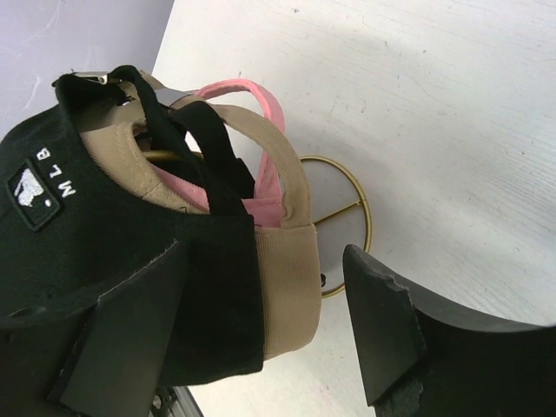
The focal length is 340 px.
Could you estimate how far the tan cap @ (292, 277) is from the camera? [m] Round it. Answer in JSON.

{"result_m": 0.17}

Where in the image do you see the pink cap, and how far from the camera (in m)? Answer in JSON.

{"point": [261, 204], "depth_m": 0.18}

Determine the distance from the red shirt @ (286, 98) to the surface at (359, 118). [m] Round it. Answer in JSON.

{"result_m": null}

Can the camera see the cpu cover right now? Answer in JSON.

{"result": false}

